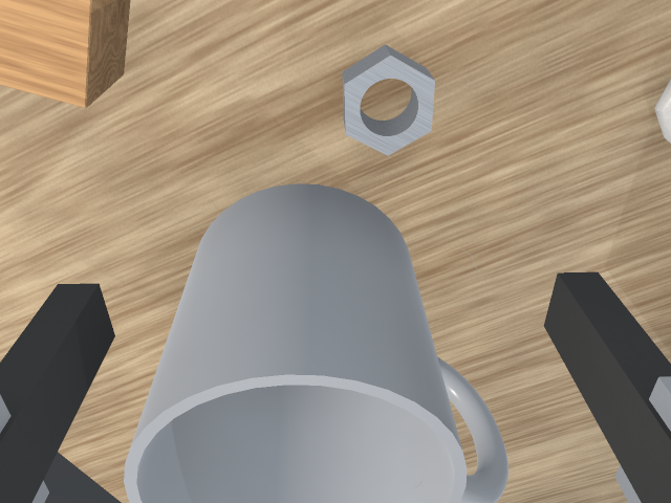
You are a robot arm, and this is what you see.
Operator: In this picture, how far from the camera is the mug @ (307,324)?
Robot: 11.9cm
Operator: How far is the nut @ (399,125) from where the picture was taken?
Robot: 16.0cm
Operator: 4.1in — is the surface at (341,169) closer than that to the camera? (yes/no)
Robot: No
